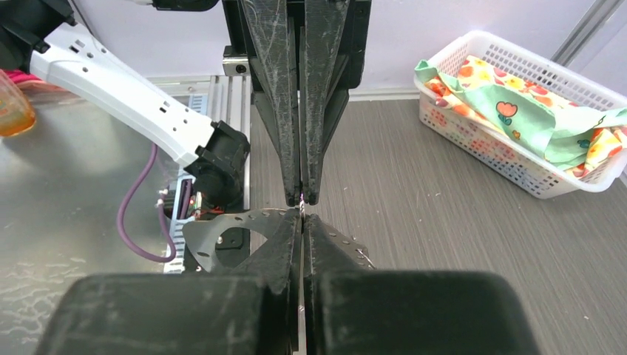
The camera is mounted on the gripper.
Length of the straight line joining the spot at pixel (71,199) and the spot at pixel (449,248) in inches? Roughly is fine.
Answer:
25
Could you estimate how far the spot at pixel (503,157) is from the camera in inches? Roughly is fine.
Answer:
22
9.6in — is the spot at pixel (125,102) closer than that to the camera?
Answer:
No
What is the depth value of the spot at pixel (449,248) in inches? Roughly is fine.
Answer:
20
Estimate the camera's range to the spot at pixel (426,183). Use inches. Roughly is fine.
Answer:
23
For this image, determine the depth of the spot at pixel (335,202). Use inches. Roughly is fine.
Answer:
22
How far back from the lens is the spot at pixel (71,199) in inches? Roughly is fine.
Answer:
21
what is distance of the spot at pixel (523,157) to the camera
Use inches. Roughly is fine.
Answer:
20
